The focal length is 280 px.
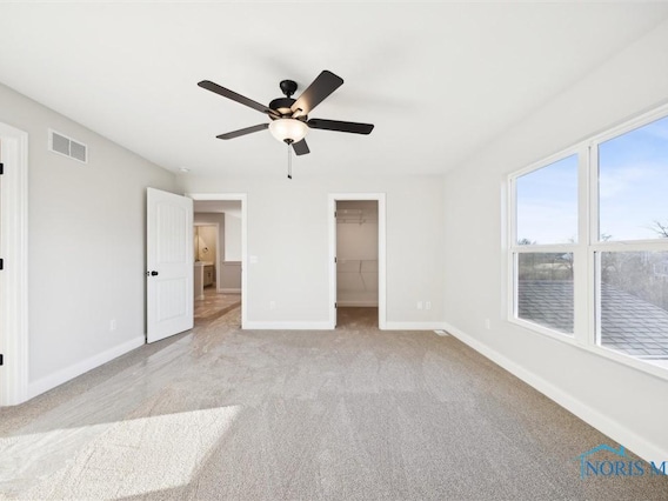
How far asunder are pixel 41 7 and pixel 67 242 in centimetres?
192

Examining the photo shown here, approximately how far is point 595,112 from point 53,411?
14.6 ft

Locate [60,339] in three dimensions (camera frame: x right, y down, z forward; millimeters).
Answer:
(-2492, 808, 2466)

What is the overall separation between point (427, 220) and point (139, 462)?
420 cm

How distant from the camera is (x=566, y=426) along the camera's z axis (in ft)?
6.25

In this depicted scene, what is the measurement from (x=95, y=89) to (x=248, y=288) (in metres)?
3.00

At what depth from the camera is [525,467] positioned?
1.54m

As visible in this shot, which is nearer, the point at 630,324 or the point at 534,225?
the point at 630,324

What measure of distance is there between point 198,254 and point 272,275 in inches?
246

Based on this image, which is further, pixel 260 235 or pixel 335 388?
pixel 260 235

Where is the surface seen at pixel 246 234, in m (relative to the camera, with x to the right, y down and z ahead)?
(-1.41, -0.25, 4.40)

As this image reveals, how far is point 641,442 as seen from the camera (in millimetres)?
1623

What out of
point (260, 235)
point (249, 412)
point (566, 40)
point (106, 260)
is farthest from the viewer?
point (260, 235)

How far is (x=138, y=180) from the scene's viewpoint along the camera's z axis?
3.48 meters

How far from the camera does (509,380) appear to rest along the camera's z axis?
2574 mm

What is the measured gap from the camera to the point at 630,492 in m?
1.41

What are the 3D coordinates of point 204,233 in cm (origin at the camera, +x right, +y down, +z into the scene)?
(-461, -60, 967)

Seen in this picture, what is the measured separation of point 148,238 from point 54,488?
2797mm

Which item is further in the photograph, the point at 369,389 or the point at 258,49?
the point at 369,389

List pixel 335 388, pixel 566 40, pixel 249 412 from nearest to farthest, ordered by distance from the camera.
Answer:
pixel 566 40 → pixel 249 412 → pixel 335 388

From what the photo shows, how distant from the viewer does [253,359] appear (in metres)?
3.10

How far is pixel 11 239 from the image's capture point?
210 cm

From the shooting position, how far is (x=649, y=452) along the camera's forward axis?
1.58 metres
